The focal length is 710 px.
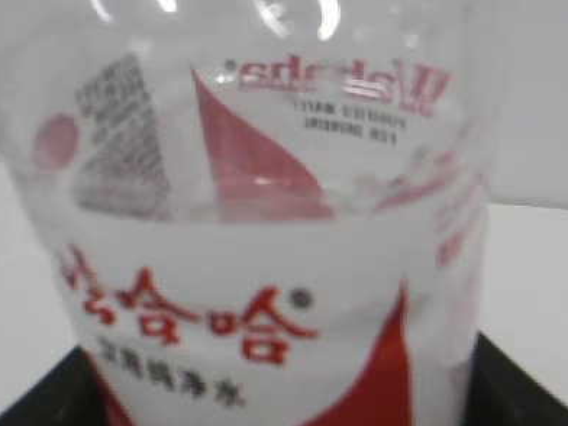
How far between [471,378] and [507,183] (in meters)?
0.354

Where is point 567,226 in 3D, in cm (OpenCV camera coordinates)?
(16.5, 0.8, 41.5)

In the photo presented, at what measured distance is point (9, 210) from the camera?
0.480m

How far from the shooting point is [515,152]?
0.416m

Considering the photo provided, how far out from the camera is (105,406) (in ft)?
0.315

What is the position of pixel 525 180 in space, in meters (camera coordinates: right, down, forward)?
(0.144, -0.019, 0.425)

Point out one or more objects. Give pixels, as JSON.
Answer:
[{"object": "bottle", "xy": [255, 273]}]

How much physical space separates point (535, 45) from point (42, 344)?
299mm

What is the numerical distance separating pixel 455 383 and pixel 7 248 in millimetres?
395

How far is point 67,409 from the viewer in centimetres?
8.8

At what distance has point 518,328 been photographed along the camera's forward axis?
0.346m

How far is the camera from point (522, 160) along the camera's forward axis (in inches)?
16.44

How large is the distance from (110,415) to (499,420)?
0.166 ft

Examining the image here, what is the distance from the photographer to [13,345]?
363 mm

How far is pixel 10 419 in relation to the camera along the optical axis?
87 mm
